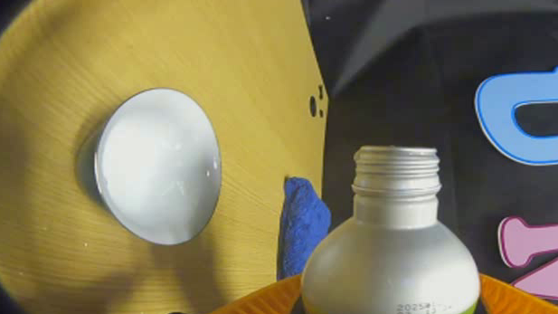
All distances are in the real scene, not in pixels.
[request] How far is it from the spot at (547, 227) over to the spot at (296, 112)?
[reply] 18.3 in
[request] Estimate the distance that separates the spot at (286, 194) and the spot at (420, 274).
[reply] 11.9 in
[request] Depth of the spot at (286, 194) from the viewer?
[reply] 14.7 in
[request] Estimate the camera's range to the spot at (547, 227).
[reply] 12.0 in
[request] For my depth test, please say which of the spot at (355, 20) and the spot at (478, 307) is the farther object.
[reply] The spot at (355, 20)
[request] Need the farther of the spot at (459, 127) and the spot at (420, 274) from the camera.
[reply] The spot at (459, 127)
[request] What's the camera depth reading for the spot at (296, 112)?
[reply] 16.7 in
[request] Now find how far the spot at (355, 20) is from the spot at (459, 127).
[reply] 13.3 in
